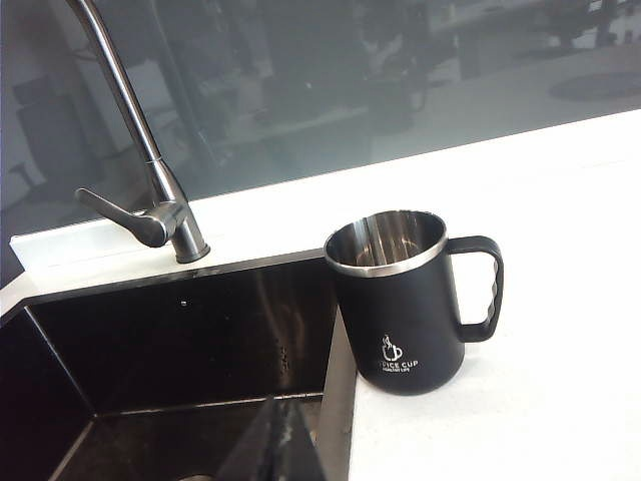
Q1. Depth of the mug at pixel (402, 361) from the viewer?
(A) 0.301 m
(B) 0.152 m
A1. A

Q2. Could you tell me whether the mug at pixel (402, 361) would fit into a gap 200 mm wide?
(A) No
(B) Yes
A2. B

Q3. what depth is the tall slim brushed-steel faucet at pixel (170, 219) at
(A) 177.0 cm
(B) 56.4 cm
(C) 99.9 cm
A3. B

